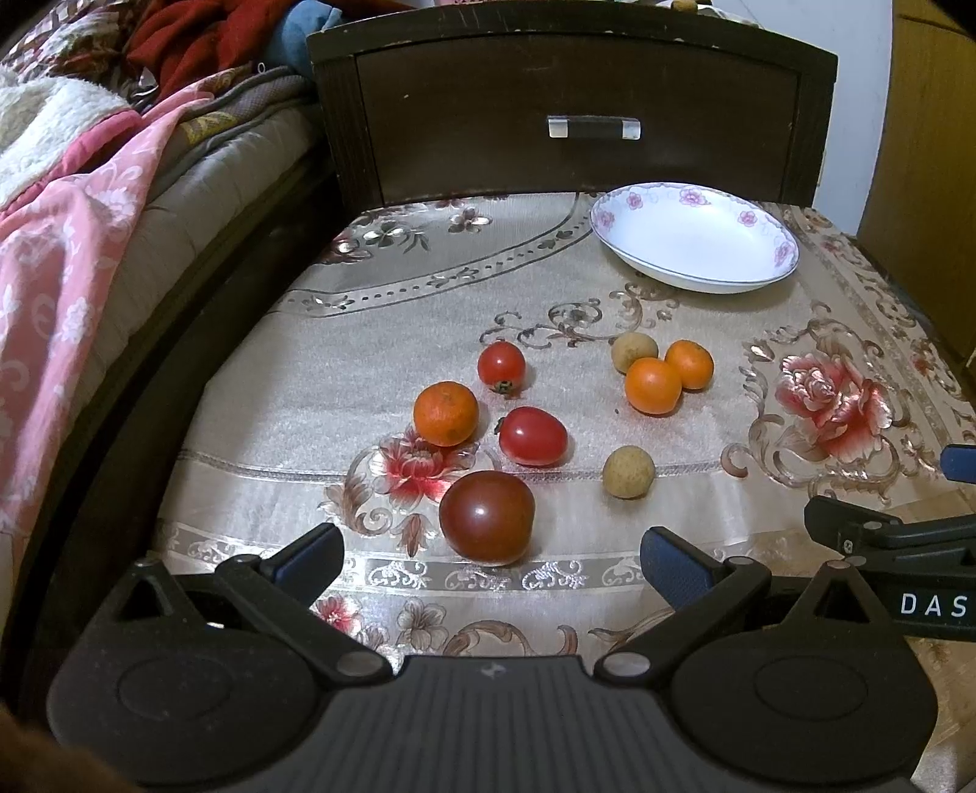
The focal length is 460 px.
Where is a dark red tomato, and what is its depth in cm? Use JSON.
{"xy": [487, 517], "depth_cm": 17.8}
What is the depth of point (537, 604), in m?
0.185
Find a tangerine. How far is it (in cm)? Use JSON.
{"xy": [446, 413], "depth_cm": 22.7}
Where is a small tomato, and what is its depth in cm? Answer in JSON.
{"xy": [501, 365], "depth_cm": 25.1}
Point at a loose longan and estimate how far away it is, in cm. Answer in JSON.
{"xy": [629, 471], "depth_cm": 20.5}
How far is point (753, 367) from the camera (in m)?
0.260
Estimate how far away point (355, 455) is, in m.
0.242
